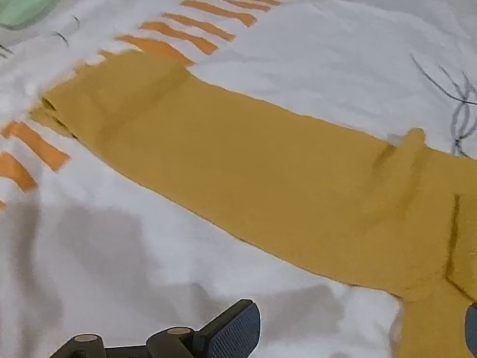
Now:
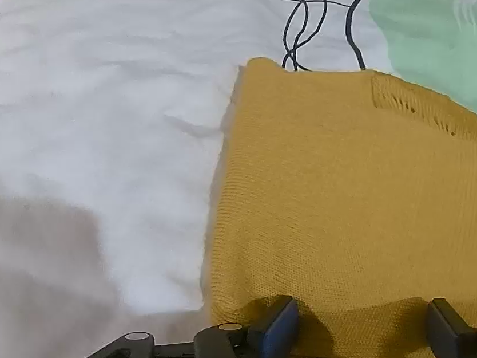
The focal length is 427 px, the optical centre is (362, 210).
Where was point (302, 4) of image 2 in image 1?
[464, 104]
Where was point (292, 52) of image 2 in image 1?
[458, 142]
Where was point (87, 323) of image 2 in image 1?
[339, 281]
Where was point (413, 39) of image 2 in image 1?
out of view
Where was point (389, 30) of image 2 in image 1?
out of view
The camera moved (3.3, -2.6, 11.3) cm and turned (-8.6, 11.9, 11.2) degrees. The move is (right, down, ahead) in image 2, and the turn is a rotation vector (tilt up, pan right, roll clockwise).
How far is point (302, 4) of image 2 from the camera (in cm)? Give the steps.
Match in image 1: (464, 104)
Lens distortion: too large to triangulate
Estimated depth ≈ 27.1 cm
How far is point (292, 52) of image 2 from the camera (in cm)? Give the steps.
Match in image 1: (458, 142)
Lens distortion: too large to triangulate
Estimated depth ≈ 23.8 cm
